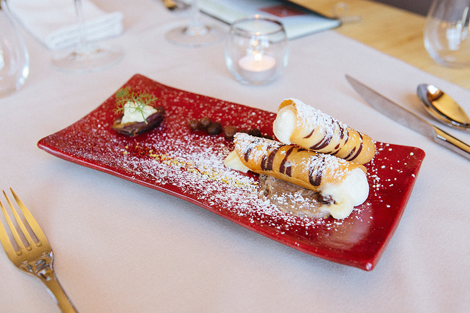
1. Tell me if the glass candle holder @ (256, 50) is wider than 4.4 cm. Answer yes or no.
Yes.
2. Tell me if the tea light candle @ (257, 67) is wider than 2 cm. Answer yes or no.
Yes.
3. real length of the cannoli pastry @ (303, 171) in centimetres? No need to be exact. Number only.
11
4. I need the actual distance from the chocolate garnish piece @ (140, 124) to the cannoli pastry @ (303, 171), not the on-screen one. In centimetres, please. No need to be exact. Number only.
16
5. Compute the real length of the chocolate garnish piece @ (140, 124). In centimetres, please. No need to be exact. Number only.
5
